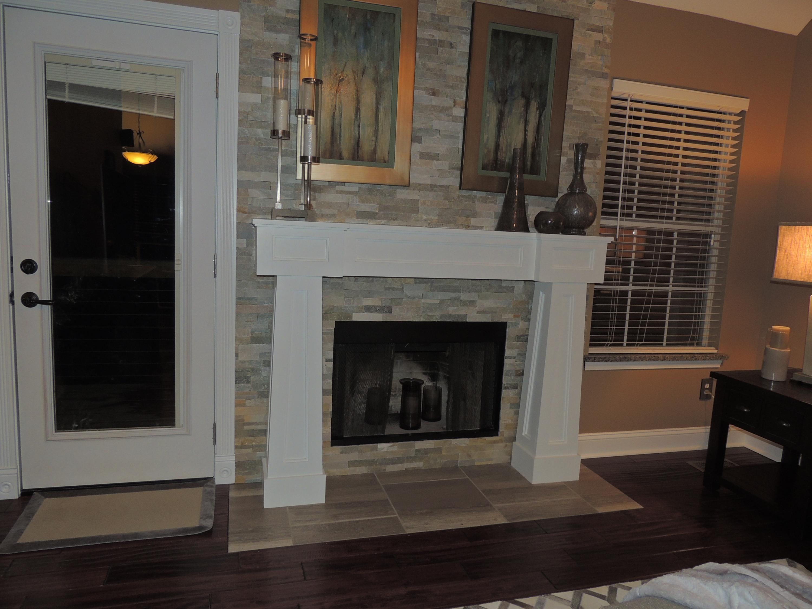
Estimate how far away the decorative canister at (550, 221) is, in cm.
271.8
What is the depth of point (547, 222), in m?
2.663
